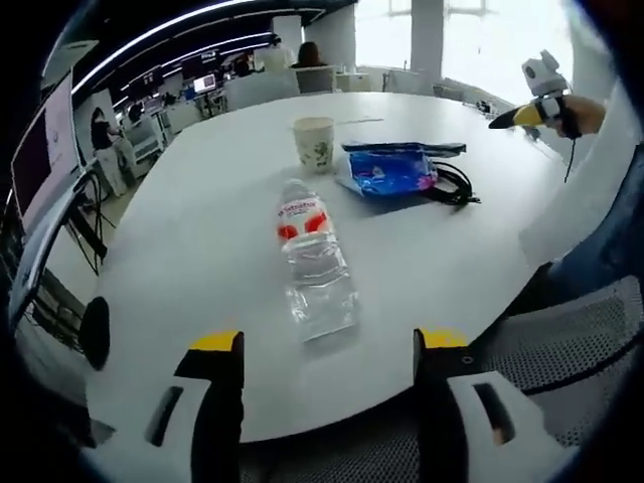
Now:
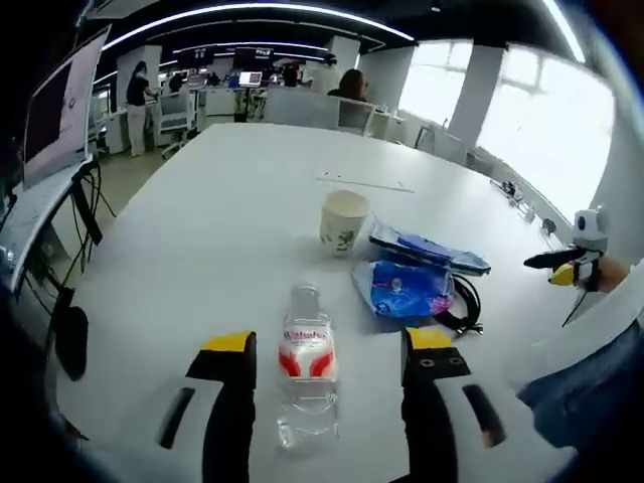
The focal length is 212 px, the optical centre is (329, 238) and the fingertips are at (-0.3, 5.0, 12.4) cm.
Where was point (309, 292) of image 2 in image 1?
[296, 185]
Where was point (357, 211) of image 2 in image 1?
[324, 123]
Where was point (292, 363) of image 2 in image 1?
[289, 229]
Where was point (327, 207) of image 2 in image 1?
[296, 128]
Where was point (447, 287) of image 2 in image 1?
[428, 167]
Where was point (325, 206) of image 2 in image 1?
[295, 128]
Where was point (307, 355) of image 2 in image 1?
[301, 218]
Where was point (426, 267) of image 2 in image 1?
[401, 154]
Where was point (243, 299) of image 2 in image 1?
[242, 222]
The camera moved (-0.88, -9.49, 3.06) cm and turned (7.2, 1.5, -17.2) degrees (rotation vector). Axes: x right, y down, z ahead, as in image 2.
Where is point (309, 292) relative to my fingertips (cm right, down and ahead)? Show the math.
In image 1: (296, 185)
Lens distortion: small
Without the rotation = (296, 185) rotated by (-7.2, -1.5, 17.2) degrees = (304, 204)
Disparity in y = 204 - 292 = -88 px
Pixels from centre = 204 - 238 = -34 px
Depth = (focal length * move down - pixels from centre * move ahead) / disparity = (212 * (-9.49) - (-34) * 3.06) / (-88) = (-2011.88 - (-104.04)) / (-88) = -1907.84 / (-88) = 21.7 cm
Right of the camera: about -2.1 cm
Down from the camera: about 5.7 cm
Offset = (right, down, depth) - fingertips = (-2.1, 5.7, 21.7) - (-0.3, 5.0, 12.4) = (-1.8, 0.7, 9.3) cm
Between the fingers? no
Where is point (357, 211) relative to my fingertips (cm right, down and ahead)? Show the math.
In image 1: (324, 123)
Lens distortion: too large to triangulate
Estimated depth: about 28.0 cm
Right of the camera = (x - centre x) * depth / focal length = (357 - 329) * 28.0 / 212 = 3.7 cm
Down from the camera = (y - centre y) * depth / focal length = (211 - 238) * 28.0 / 212 = -3.6 cm
Offset = (right, down, depth) - fingertips = (3.7, -3.6, 28.0) - (-0.3, 5.0, 12.4) = (4.0, -8.6, 15.6) cm
Between the fingers? no
